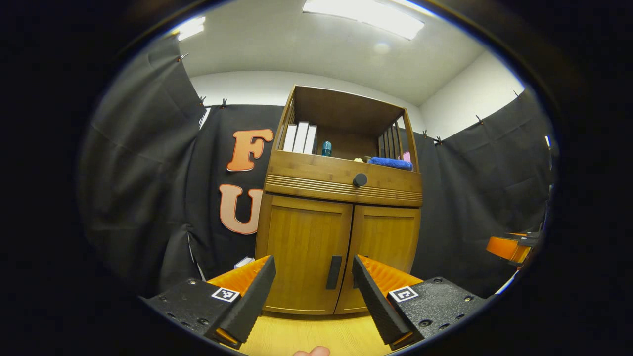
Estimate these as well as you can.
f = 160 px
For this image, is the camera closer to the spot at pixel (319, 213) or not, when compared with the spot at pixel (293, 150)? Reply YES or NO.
YES.

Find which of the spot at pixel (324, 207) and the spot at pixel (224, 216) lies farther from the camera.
My answer is the spot at pixel (224, 216).

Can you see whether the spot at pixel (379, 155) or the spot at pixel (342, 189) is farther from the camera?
My answer is the spot at pixel (379, 155).

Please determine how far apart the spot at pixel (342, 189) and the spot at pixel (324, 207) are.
roughly 8.3 cm

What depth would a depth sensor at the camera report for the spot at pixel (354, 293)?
40.6 cm or so.

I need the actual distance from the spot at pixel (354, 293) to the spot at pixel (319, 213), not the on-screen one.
I'd say 36.3 cm.

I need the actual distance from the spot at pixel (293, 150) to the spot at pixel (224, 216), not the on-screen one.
My estimate is 60.3 cm.

